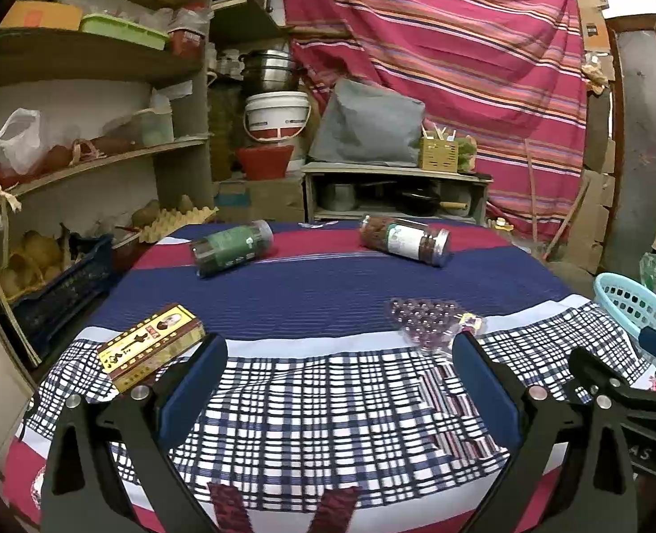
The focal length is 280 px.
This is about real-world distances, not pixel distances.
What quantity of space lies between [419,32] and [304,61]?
0.62 metres

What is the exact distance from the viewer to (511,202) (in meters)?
1.33

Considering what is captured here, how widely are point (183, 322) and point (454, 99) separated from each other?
1.49 m

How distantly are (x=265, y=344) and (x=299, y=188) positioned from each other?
0.74m

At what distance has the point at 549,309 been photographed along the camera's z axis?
0.890ft

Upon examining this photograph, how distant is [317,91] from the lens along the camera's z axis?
1206mm

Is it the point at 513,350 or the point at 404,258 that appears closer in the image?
the point at 513,350

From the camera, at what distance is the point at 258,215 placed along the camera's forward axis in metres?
0.97

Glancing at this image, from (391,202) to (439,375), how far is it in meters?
1.05

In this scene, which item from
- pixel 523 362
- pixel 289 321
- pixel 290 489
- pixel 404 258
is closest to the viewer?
pixel 290 489

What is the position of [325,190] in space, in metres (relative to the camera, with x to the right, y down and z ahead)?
(-0.011, -0.320, 1.140)

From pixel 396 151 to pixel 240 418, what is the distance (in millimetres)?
1067

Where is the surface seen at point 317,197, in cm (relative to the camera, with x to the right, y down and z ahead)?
(-4.5, -29.5, 115.9)

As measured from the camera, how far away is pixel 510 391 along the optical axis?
64 mm

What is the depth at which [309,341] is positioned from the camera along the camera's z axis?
0.878ft

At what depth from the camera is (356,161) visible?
3.632ft

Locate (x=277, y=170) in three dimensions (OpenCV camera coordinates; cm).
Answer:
(-19.8, -36.7, 100.6)

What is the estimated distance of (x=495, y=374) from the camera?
0.07m

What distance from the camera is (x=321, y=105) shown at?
1233 millimetres

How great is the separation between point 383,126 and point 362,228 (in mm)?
742

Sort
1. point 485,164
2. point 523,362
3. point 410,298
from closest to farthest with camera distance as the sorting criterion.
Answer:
point 523,362 → point 410,298 → point 485,164

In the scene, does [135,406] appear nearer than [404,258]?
Yes
